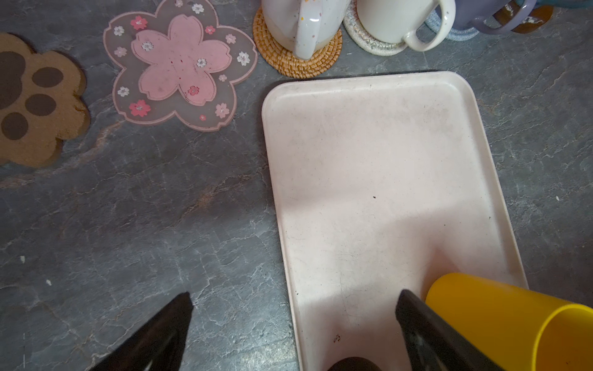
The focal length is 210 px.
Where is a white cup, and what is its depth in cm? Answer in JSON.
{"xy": [392, 19], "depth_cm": 22.9}
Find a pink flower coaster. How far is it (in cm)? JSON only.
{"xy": [184, 58], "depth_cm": 22.6}
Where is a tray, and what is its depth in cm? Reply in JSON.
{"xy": [392, 213], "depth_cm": 23.7}
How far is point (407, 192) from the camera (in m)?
0.24
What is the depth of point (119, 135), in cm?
20.8
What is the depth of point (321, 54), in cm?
24.8
